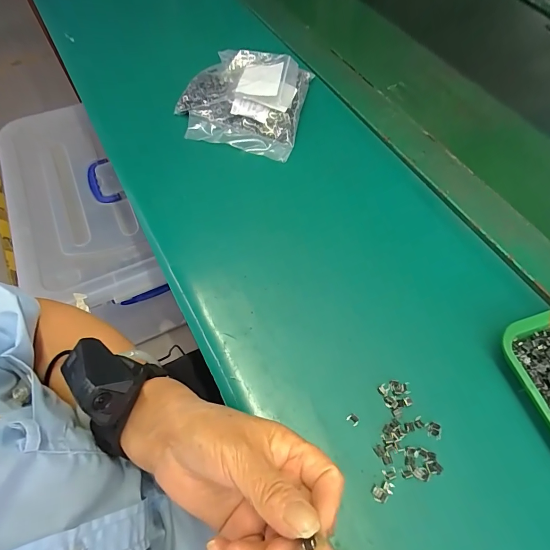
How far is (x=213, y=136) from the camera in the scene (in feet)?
1.356

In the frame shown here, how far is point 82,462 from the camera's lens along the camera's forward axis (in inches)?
8.97

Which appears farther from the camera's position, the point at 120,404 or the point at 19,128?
the point at 19,128

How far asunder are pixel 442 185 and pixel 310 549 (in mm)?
365

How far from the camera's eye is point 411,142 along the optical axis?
0.430 m

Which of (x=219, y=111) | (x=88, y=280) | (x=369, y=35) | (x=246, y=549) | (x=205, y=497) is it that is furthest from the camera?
(x=369, y=35)

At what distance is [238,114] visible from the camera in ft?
1.364

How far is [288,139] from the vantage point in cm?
40.7

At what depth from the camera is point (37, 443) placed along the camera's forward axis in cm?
20.0

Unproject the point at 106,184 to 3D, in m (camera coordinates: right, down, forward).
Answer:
(-0.408, -0.219, 0.833)

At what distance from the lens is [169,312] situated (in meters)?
1.046

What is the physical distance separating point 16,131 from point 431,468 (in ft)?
3.771

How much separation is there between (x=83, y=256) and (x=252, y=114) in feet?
1.757

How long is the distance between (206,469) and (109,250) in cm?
66.0

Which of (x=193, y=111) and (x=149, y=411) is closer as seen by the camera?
(x=149, y=411)

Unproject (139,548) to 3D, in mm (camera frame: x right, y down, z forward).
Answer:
(-91, 184, 230)

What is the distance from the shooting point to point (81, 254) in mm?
749

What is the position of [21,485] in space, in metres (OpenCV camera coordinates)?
(-0.137, 0.114, 0.186)

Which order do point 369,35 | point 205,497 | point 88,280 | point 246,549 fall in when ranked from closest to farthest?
point 246,549 < point 205,497 < point 88,280 < point 369,35

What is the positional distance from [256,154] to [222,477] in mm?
337

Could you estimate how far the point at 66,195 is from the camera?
0.809 metres

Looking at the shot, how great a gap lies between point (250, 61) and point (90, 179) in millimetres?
599

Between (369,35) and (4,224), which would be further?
(4,224)
